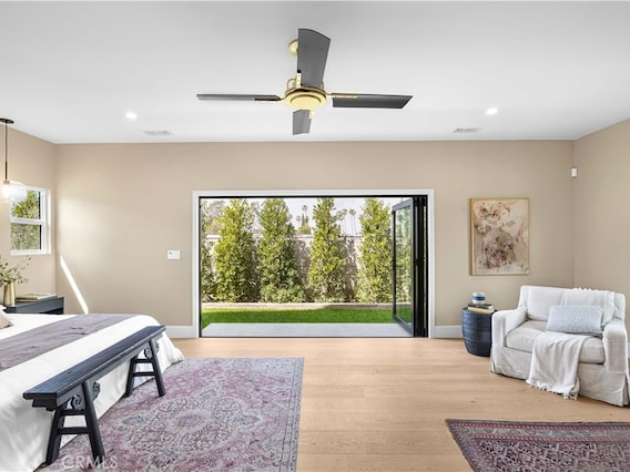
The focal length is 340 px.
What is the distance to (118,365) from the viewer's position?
237 cm

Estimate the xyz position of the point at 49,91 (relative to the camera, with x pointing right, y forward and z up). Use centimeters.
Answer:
(-234, 302, 128)

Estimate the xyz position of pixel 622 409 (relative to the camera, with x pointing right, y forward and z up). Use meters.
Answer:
(2.41, 2.64, -1.36)

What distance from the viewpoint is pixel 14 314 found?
3461mm

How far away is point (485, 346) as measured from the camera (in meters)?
3.85

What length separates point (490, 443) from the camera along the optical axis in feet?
7.23

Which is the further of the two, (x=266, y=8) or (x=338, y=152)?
(x=338, y=152)

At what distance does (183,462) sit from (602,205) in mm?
5019

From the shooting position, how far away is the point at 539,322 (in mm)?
3569

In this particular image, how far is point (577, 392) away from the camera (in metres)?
2.81

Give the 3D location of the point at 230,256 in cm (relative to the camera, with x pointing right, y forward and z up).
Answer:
(-172, 693, -42)

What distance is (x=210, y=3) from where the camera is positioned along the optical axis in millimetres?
1904

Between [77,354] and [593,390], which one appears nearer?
[77,354]

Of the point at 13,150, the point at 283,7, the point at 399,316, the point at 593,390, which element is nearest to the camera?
the point at 283,7

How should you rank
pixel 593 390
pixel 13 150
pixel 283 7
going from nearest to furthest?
1. pixel 283 7
2. pixel 593 390
3. pixel 13 150

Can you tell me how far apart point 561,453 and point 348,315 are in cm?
427

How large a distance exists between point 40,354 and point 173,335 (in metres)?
2.44

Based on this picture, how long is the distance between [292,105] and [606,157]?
4063mm

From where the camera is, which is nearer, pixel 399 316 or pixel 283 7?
pixel 283 7

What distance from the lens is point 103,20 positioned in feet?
6.69

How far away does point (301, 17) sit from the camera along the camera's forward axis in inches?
78.9

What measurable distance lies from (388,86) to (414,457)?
2745 millimetres

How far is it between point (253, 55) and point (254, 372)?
280 cm
